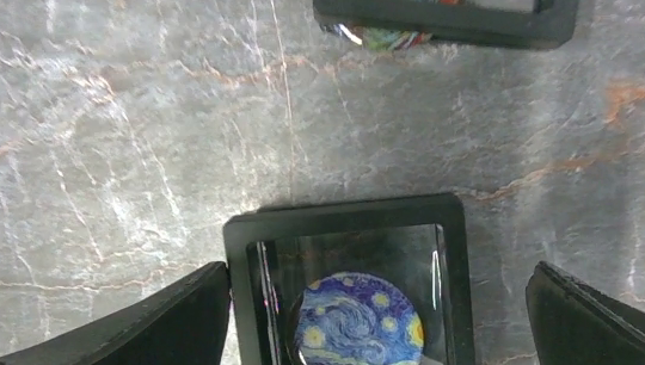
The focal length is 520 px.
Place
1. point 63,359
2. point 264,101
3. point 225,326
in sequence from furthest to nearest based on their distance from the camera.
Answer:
1. point 264,101
2. point 225,326
3. point 63,359

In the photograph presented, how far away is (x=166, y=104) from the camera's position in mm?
183

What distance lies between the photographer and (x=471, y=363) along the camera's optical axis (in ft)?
0.489

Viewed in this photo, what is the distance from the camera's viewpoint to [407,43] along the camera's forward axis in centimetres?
15.8

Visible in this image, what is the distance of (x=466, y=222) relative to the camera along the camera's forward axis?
0.526ft

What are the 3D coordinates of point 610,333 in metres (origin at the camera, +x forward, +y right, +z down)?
(0.087, 0.053, 0.028)

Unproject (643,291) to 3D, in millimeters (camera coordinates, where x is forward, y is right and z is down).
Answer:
(148, 100, 34)

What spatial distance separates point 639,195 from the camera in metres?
0.146

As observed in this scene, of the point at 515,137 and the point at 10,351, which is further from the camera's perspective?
the point at 10,351

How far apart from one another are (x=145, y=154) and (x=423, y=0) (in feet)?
0.354

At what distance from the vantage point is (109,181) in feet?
0.627

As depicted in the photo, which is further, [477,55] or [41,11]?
[41,11]

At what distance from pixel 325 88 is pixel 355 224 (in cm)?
4.6

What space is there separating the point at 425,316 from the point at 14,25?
172 mm

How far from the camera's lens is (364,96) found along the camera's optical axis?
0.165 m

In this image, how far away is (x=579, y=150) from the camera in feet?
0.491

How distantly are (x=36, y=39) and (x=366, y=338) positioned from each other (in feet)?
0.497

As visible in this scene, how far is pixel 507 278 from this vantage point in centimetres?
15.9

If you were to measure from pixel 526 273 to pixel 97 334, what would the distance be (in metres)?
0.121

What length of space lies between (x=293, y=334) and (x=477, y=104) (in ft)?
0.304

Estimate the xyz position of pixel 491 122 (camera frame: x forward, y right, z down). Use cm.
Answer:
(15.6, 5.2, -1.9)

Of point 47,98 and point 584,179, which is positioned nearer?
point 584,179

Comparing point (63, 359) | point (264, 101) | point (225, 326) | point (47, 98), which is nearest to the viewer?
point (63, 359)
